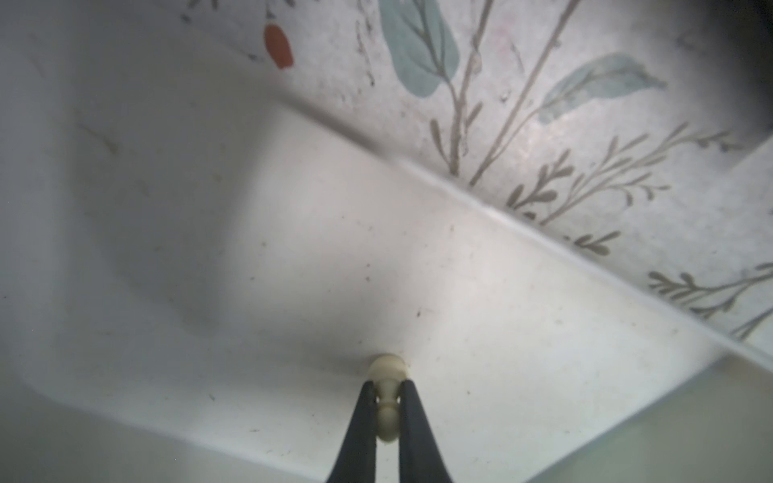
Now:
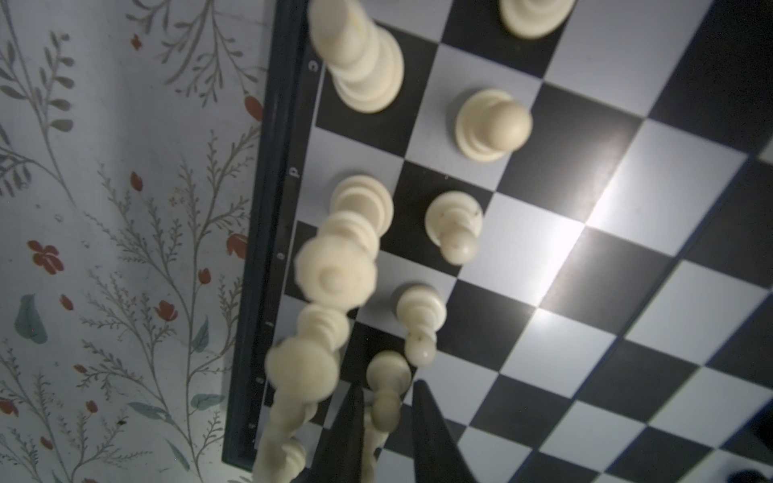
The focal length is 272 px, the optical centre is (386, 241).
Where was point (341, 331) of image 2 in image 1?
moved
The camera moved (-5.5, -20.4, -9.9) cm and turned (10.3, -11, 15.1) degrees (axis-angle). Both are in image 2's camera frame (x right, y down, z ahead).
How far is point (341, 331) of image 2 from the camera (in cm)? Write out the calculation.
Match in image 1: it moved, so can't triangulate
Depth by eye ≈ 6.4 cm
